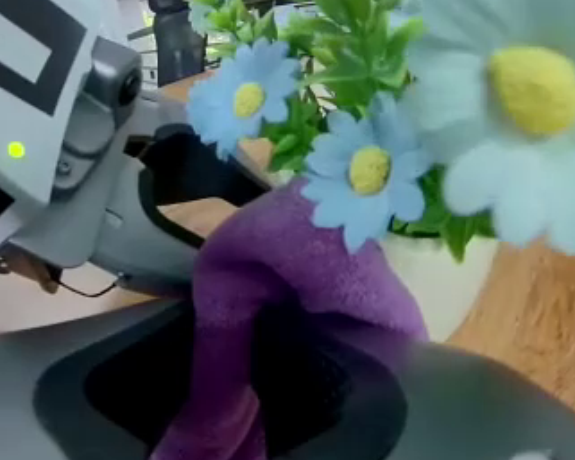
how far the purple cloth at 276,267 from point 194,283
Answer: Estimated: 3.2 cm.
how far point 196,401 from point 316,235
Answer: Estimated: 8.4 cm.
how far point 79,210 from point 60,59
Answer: Estimated: 5.2 cm.
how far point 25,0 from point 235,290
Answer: Estimated: 12.5 cm.
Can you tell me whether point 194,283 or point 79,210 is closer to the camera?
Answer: I'd say point 79,210.
